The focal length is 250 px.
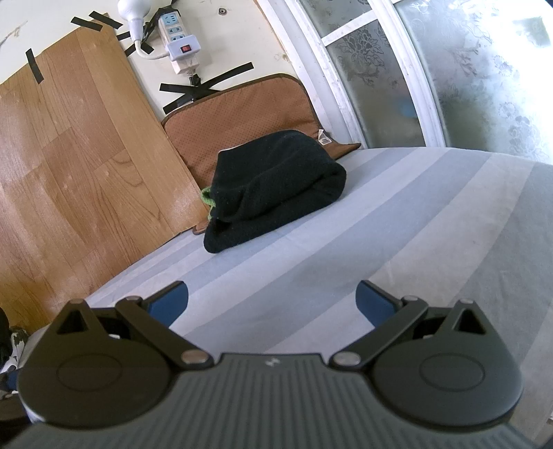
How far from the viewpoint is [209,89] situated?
0.490 metres

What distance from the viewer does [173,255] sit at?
415 millimetres

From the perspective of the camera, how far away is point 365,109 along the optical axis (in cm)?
50.1

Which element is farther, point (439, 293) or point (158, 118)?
point (158, 118)

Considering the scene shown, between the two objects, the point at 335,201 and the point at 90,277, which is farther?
the point at 90,277

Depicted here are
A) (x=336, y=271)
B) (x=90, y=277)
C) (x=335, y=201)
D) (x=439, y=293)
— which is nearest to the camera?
(x=439, y=293)

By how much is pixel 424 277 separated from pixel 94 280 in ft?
1.982

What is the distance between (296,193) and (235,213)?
0.252 feet

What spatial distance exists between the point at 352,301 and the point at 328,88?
531 millimetres

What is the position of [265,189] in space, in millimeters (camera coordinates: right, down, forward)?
(-13, -45, 299)

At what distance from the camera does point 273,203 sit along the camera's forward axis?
11.82 inches

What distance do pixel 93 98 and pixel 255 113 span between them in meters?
0.362

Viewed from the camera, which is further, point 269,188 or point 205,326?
point 269,188

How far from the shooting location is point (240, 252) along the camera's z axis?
0.295 m

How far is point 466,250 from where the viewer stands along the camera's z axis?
0.463 feet

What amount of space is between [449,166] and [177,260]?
1.276 ft

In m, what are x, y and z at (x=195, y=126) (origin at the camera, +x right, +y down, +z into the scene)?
(-0.165, -0.207, 0.489)

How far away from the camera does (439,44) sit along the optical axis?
0.246 meters

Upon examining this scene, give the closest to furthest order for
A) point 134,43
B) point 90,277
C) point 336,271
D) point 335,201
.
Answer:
point 336,271 → point 335,201 → point 134,43 → point 90,277

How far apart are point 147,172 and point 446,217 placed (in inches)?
20.09

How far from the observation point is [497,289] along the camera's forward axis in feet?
0.341

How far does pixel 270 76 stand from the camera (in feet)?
1.708

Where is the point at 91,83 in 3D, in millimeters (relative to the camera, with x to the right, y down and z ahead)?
(-390, -308, 386)
